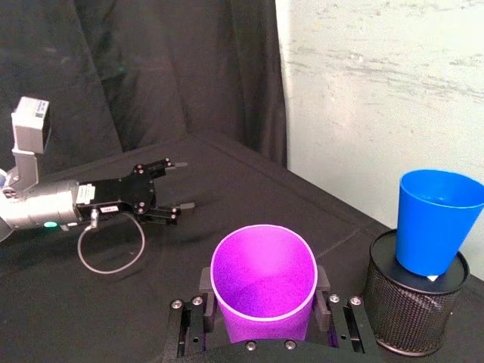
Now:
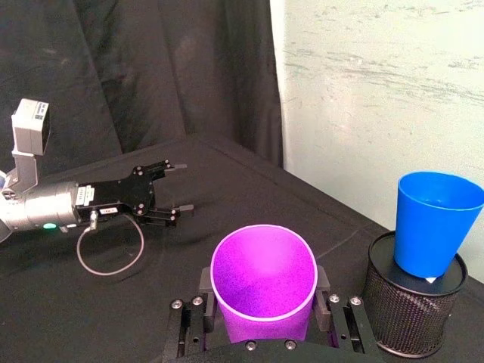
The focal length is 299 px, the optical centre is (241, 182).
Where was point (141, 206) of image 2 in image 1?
[141, 204]
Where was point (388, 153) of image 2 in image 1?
[389, 152]
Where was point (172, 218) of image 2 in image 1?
[173, 216]
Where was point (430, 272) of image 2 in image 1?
[432, 270]
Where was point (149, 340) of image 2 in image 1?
[150, 339]
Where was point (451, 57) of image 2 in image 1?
[452, 55]
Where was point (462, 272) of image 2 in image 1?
[464, 270]
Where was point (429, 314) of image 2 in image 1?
[430, 312]
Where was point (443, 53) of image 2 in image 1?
[445, 50]
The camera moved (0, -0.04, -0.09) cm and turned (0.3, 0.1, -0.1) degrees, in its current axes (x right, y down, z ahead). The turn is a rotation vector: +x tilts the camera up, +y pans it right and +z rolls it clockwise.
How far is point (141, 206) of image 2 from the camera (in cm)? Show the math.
Match in image 1: (141, 204)
Lens distortion: small
Corrected for the turn = (141, 204) rotated by (-0.3, -0.1, 0.1) degrees = (140, 205)
Shift in x = 140 - 141 = -1 px, too small to triangulate
Estimated depth ≈ 38.4 cm
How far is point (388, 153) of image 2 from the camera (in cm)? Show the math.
Match in image 1: (389, 152)
Lens distortion: small
Corrected for the turn = (389, 152) rotated by (-0.3, -0.1, 0.1) degrees = (388, 154)
Shift in y = 154 - 153 = 1 px, too small to triangulate
Estimated depth ≈ 71.9 cm
